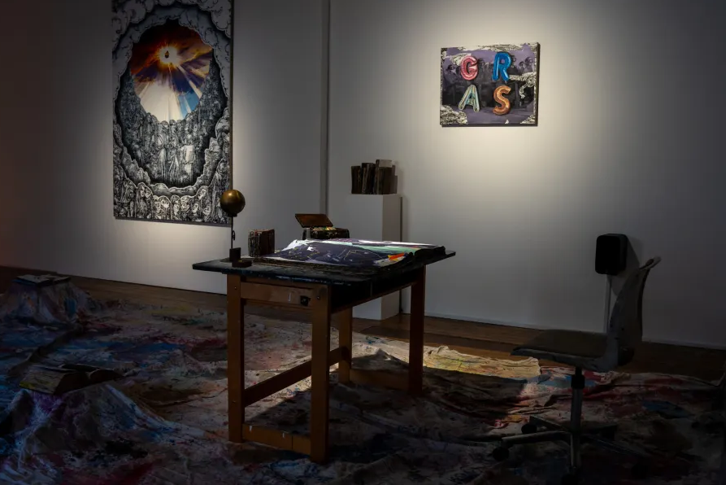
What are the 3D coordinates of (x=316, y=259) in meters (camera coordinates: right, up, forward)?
(-0.21, -0.08, 3.03)

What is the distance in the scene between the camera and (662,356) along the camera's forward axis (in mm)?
4527

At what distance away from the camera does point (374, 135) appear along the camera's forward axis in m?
5.76

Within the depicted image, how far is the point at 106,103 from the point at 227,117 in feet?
5.35

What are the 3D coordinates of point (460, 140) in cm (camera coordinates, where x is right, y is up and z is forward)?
(78, 81, 541)

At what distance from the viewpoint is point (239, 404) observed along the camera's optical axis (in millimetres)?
3018

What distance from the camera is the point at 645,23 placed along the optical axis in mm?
4748

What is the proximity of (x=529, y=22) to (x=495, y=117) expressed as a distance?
752mm

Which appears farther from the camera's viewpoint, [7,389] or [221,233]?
[221,233]

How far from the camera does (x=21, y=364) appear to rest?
4046 millimetres

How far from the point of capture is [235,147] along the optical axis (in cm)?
641

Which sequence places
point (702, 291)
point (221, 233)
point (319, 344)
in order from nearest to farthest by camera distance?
1. point (319, 344)
2. point (702, 291)
3. point (221, 233)

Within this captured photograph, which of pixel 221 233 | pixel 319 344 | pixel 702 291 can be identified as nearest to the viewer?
pixel 319 344

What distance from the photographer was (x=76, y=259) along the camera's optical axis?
24.8 feet

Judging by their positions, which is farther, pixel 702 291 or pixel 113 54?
pixel 113 54

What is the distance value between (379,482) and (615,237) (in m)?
2.91

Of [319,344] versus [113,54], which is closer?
[319,344]

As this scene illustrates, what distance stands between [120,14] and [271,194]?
2565 mm

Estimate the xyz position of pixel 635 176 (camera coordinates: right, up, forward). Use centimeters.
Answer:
(196, 47, 487)

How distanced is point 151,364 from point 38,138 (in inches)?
182

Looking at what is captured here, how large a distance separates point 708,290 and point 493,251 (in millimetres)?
1555

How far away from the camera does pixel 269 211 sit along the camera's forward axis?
20.6 ft

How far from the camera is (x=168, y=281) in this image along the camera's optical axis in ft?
22.8
